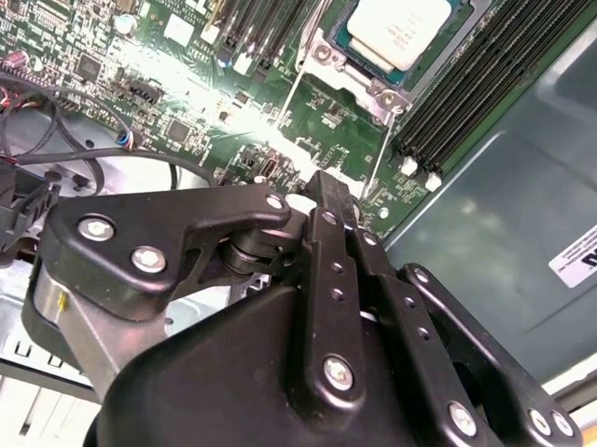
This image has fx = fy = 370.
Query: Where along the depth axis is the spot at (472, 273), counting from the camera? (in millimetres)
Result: 193 millimetres
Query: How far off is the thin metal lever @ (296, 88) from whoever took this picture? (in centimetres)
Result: 21.6 centimetres
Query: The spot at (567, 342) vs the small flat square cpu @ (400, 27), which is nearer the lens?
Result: the spot at (567, 342)
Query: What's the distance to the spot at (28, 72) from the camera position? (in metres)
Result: 0.209 metres
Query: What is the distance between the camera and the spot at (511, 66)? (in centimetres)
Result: 20.8 centimetres
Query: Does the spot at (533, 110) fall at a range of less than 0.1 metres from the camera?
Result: no
